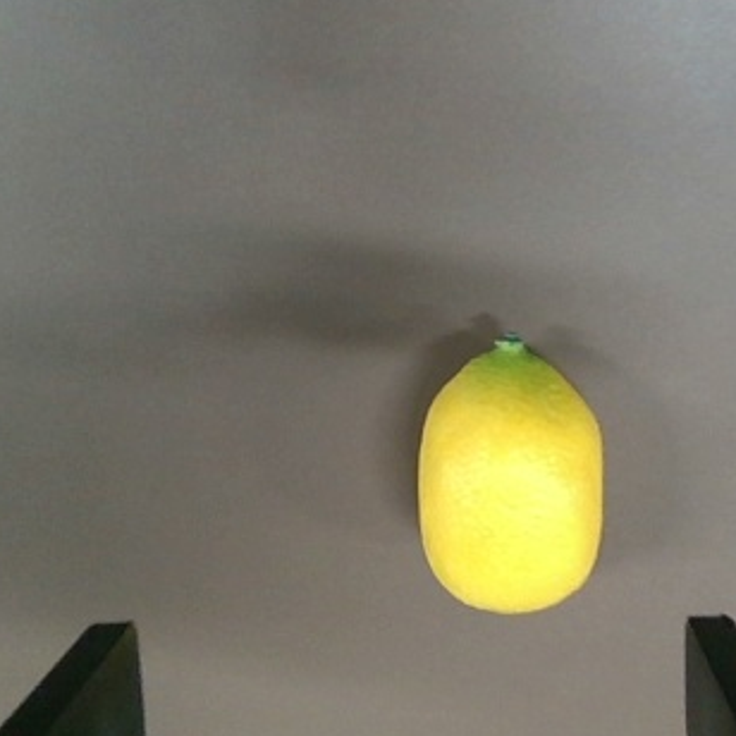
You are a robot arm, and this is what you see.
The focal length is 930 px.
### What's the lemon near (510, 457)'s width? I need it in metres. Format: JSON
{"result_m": 0.055}

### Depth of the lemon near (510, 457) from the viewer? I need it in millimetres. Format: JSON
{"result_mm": 269}

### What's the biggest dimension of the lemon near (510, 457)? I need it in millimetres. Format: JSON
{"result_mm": 85}

